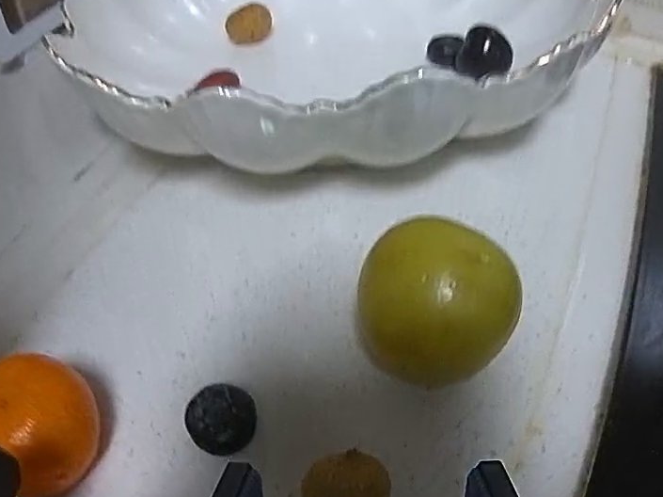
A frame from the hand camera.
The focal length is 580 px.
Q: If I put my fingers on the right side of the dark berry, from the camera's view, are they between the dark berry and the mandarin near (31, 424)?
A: No.
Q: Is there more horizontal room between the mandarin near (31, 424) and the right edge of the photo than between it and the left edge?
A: Yes.
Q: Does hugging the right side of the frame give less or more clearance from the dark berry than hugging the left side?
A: More.
